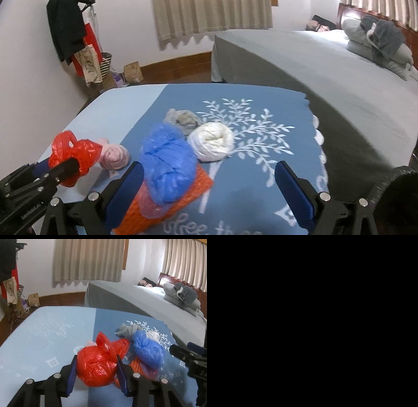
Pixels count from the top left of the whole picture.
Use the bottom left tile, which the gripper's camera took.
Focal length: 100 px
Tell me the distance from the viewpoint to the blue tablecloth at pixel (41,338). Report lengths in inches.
8.6
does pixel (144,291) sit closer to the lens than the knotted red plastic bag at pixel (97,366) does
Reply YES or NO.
NO
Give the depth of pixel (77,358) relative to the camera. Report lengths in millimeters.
100
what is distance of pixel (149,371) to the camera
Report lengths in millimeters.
162
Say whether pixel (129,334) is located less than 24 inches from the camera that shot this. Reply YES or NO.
YES
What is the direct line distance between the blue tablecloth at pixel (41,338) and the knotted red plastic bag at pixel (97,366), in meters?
0.203
